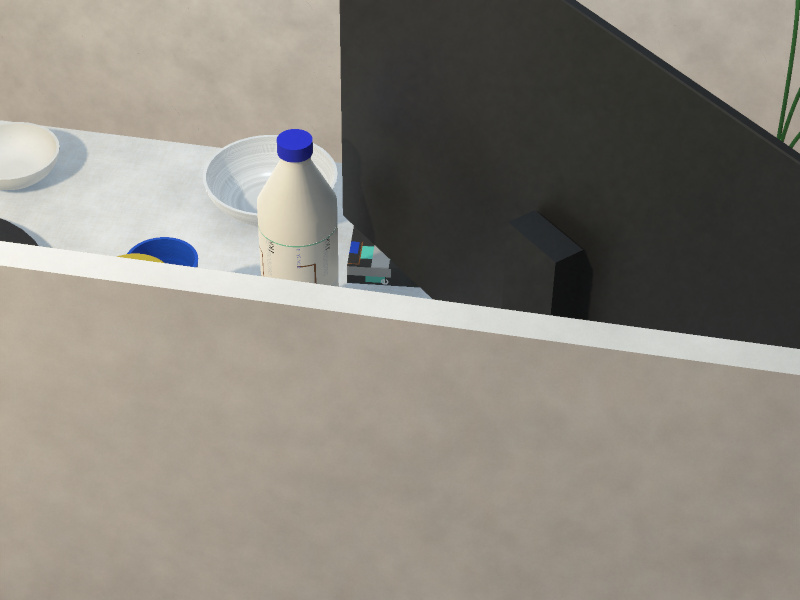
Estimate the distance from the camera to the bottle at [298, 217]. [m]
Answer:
By my estimate, the bottle at [298, 217] is 1.40 m from the camera.
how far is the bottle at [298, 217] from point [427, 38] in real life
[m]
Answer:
The real-world distance between point [427, 38] and the bottle at [298, 217] is approximately 0.22 m.
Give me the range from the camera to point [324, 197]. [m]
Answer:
Measured from the camera, point [324, 197] is 1.41 m away.
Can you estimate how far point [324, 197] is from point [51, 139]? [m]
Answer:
In the real scene, point [51, 139] and point [324, 197] are separated by 0.42 m, point to point.
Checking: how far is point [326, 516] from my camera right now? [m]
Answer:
The camera depth at point [326, 516] is 1.00 m.
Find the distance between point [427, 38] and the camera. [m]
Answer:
From the viewpoint of this photo, point [427, 38] is 1.25 m away.
